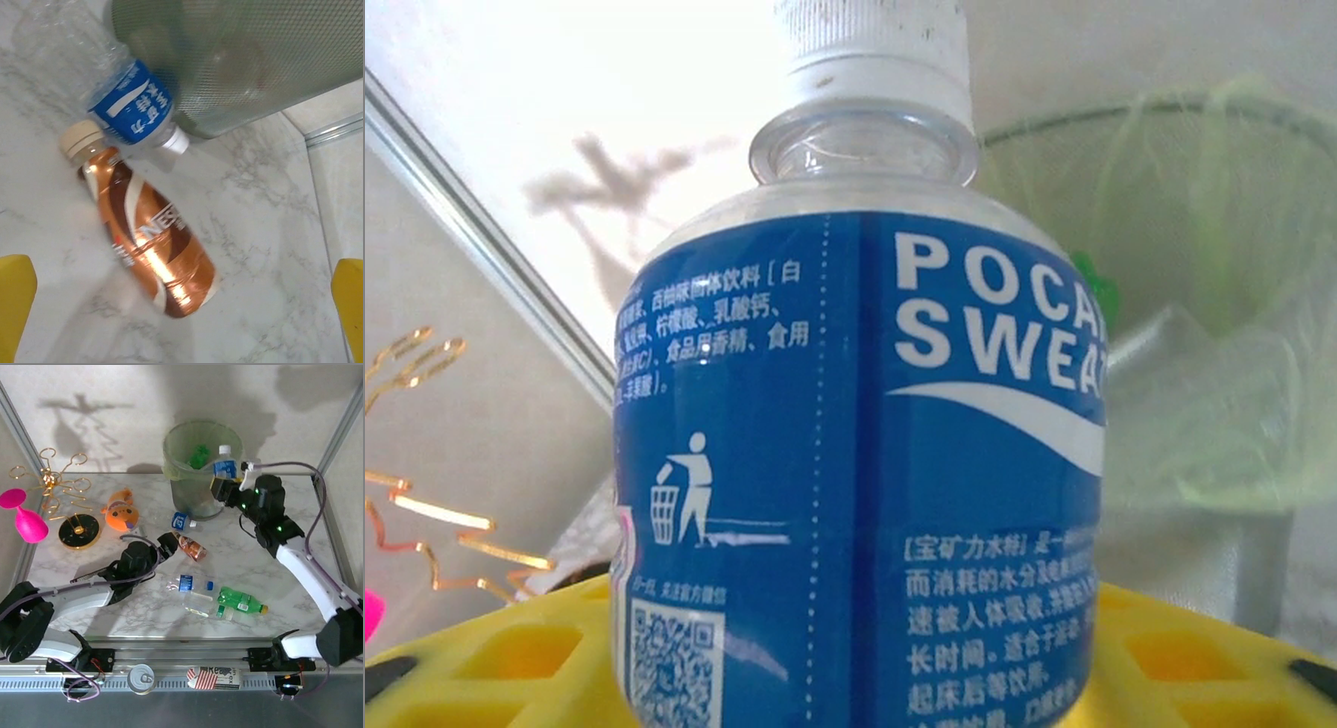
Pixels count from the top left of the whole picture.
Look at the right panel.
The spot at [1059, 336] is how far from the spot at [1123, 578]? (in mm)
212
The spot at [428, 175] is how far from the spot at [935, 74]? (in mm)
789
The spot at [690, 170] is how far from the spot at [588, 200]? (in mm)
155
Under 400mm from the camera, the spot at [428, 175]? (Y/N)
N
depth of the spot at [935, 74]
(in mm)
76
